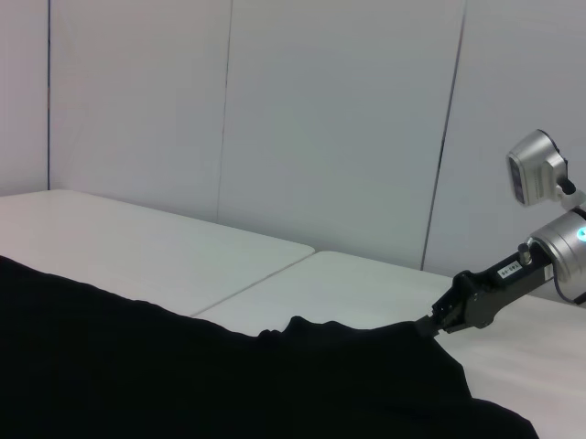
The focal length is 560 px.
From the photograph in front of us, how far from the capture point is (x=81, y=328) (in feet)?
1.758

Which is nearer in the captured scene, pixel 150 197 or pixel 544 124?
pixel 544 124

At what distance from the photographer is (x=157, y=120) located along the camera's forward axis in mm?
1029

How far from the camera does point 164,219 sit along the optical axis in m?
1.002

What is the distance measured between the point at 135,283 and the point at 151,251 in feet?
0.443

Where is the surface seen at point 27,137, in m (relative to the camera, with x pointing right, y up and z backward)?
(-0.497, 0.163, -1.081)

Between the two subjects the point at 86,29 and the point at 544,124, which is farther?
the point at 86,29

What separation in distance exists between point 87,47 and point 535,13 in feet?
2.526

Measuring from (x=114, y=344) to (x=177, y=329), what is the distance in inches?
2.37

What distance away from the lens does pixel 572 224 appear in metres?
0.526

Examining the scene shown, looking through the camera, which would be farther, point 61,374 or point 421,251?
point 421,251

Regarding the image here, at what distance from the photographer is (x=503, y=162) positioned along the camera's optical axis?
80.5 cm

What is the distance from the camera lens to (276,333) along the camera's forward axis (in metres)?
0.553

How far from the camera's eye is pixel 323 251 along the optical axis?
90.9 centimetres

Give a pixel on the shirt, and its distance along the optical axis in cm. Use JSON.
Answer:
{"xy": [184, 375], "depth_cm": 46.7}

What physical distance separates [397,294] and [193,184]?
1.496 feet

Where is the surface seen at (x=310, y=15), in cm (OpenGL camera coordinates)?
(3.7, 32.6, -87.9)

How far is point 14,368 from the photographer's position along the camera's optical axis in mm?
462
